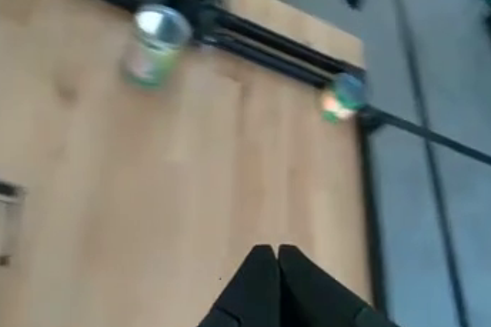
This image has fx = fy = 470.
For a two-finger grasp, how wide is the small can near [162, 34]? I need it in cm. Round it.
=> 6 cm
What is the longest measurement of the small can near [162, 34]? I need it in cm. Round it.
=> 11 cm
